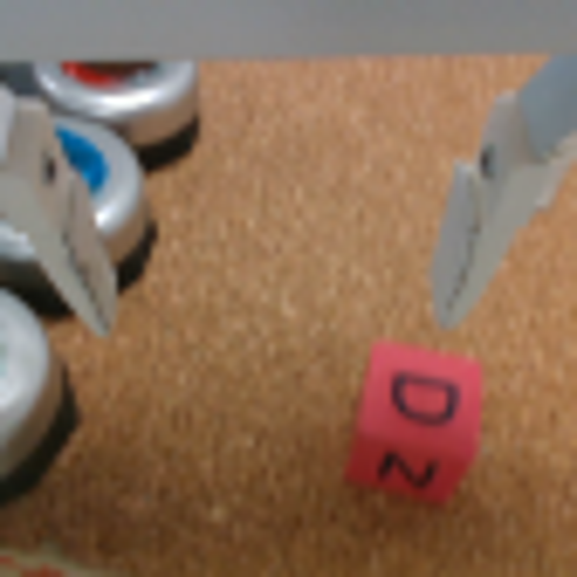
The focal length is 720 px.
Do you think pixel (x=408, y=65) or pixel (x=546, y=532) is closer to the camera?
pixel (x=546, y=532)
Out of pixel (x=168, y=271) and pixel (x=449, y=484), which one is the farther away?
pixel (x=168, y=271)
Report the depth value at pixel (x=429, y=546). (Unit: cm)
22.5 centimeters
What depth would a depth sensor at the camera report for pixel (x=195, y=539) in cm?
22.1 centimeters
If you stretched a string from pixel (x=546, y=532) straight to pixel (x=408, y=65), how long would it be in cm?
24.5 centimeters
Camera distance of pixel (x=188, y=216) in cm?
30.1 centimeters
